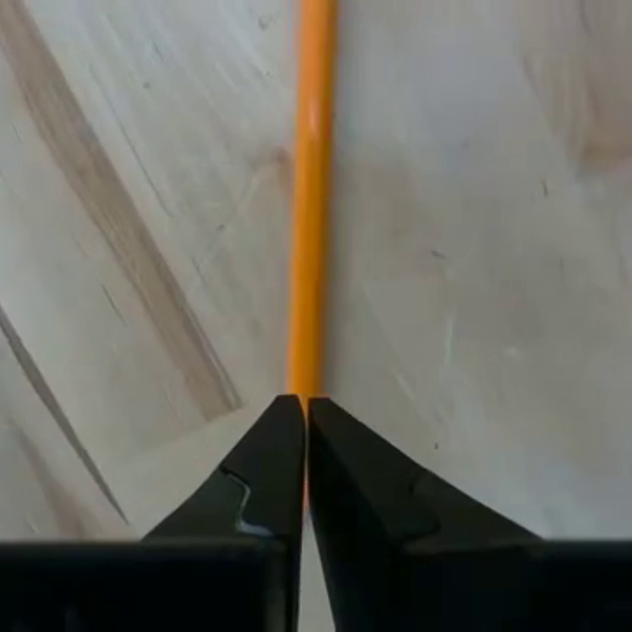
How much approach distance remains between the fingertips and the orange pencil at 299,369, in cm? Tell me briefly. The approach depth from the fingertips to the orange pencil at 299,369 is about 2.5 cm.
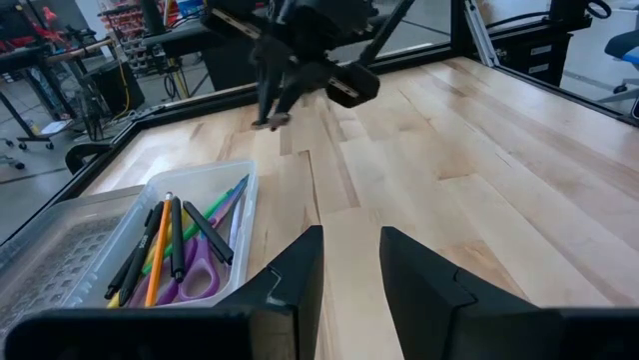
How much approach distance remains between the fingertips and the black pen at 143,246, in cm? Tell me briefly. The approach depth from the fingertips to the black pen at 143,246 is about 18.0 cm.
